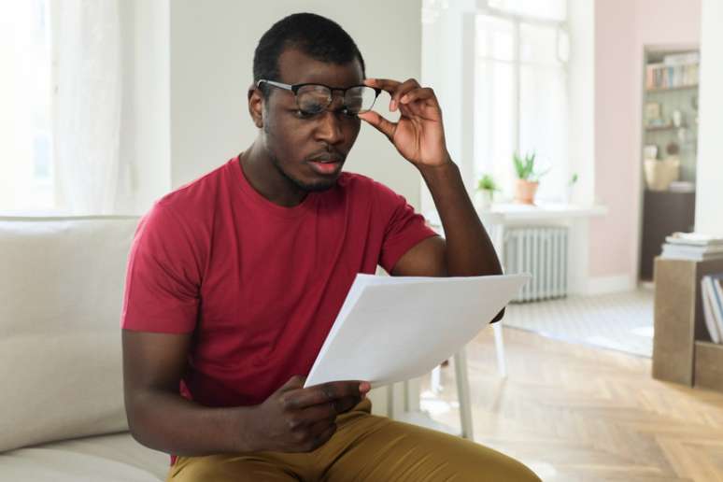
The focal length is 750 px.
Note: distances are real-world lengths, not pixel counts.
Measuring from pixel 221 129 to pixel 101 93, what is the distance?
378 millimetres

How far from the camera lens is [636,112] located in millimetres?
6844

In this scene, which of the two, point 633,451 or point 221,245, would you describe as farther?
point 633,451

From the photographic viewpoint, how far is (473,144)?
5.26 meters

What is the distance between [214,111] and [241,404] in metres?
1.03

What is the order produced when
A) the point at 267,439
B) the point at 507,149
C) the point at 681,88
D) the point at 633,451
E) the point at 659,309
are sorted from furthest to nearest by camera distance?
the point at 681,88 > the point at 507,149 > the point at 659,309 > the point at 633,451 > the point at 267,439

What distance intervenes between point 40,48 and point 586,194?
5.25m

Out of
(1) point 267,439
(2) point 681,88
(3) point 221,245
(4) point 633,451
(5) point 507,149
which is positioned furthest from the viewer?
(2) point 681,88

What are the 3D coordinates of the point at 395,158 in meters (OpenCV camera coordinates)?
(0.11, -0.28, 2.50)

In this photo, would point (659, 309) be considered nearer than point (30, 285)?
No

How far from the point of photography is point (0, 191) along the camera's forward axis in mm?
2191

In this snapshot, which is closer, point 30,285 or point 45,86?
point 30,285

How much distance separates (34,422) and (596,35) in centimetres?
606

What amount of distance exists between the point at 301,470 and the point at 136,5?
152 centimetres

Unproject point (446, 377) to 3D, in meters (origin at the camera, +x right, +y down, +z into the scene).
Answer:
(0.43, 0.70, 3.86)

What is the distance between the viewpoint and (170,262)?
50.3 inches

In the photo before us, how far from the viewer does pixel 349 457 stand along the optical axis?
1.37 m

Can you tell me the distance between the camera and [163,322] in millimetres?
1235

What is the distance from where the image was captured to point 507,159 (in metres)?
6.23

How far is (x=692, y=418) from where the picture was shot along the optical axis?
3234 millimetres

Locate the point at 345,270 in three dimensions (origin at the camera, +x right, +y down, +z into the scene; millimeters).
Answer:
(-32, 57, 1468)

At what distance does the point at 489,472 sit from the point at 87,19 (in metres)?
1.69

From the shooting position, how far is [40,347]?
147cm
